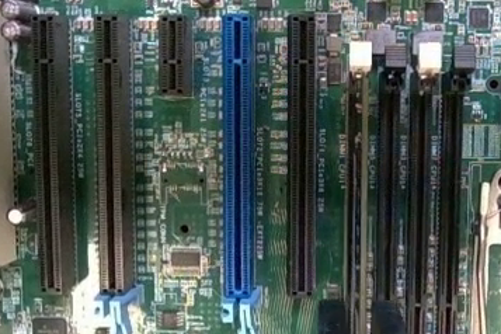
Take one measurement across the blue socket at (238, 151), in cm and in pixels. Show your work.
True size ~ 9.0 cm
Opposite edges: (238, 13), (238, 301)
Apparent size = 301 - 13 = 288 px
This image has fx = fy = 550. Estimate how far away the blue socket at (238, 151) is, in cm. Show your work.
Distance from the camera = focal length * true size / apparent size = 550 * 9.0 / 288 = 17.2 cm
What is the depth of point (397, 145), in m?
0.18
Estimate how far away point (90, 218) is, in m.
0.18
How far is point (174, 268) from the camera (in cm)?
18.6
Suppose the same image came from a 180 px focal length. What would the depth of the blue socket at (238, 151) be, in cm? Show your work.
Distance from the camera = focal length * true size / apparent size = 180 * 9.0 / 288 = 5.6 cm
